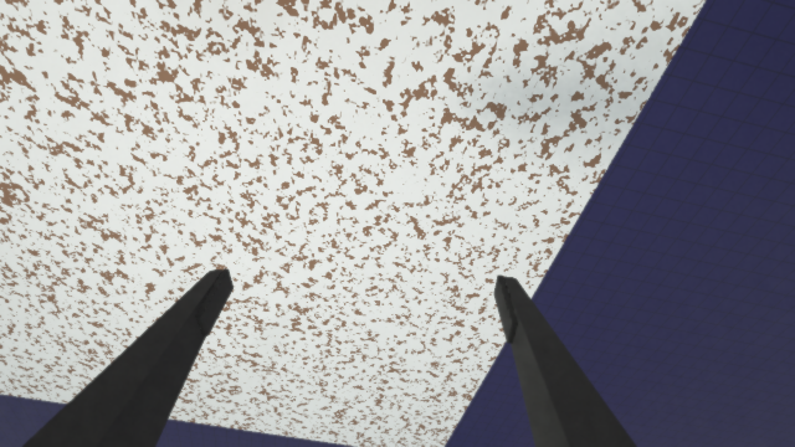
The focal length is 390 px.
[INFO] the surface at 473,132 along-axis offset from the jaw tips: 213 millimetres
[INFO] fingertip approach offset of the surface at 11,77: 220 millimetres
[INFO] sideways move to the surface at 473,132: Right 68 millimetres
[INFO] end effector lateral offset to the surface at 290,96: Left 75 millimetres
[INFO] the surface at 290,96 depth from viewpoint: 303 millimetres
